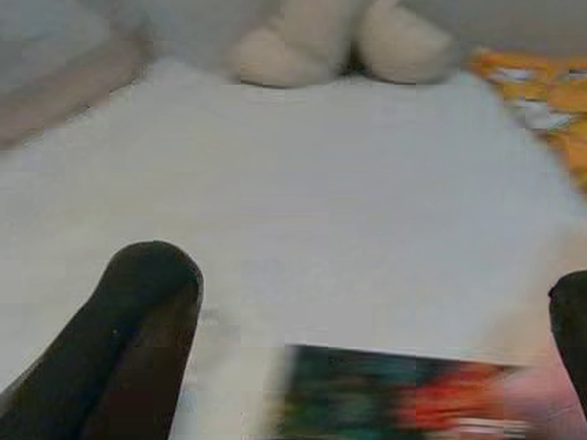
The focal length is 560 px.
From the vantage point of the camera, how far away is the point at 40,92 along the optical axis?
100.9cm

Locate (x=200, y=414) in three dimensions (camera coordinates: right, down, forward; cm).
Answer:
(-6.3, 13.3, 38.3)

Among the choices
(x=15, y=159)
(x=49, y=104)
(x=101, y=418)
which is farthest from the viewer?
(x=49, y=104)

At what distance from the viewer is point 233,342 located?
17.65 inches

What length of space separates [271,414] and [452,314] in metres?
0.18

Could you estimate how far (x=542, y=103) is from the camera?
999 millimetres

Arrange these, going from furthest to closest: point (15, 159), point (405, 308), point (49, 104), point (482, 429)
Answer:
1. point (49, 104)
2. point (15, 159)
3. point (405, 308)
4. point (482, 429)

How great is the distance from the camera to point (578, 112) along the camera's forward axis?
939mm

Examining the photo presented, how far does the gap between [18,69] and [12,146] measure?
0.535 ft

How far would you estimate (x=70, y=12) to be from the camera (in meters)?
1.13

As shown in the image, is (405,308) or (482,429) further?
(405,308)

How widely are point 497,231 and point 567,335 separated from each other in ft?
1.75

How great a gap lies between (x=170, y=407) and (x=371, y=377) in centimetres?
32.3

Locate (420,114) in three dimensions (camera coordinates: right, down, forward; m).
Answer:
(0.227, -0.189, 0.987)

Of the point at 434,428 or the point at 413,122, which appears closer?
the point at 434,428

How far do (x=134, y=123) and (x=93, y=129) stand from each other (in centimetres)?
6.6

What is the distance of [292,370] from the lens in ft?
1.32

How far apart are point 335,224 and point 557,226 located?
249mm

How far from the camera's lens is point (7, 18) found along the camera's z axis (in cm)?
96.6

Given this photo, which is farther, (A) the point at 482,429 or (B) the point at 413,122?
(B) the point at 413,122

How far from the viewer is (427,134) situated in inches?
35.00

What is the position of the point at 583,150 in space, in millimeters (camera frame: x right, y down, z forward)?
(414, -99, 771)

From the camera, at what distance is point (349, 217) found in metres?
0.64
